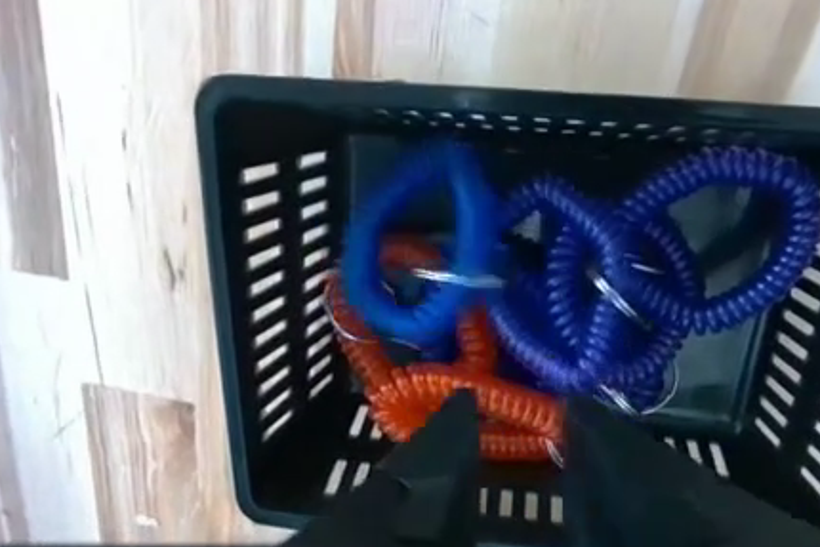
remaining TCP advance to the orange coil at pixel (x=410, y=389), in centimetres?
around 5.2cm
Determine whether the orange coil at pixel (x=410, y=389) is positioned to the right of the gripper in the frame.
no
